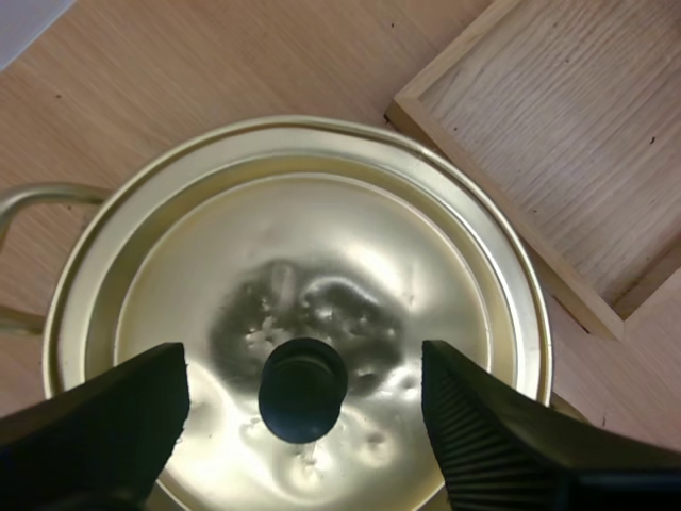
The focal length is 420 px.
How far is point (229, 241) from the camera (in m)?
0.14
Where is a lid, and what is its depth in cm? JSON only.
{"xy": [272, 231], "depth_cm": 14.0}
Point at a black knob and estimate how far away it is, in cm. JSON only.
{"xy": [303, 383], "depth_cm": 11.3}
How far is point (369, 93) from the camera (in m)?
0.21
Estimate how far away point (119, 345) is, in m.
0.14
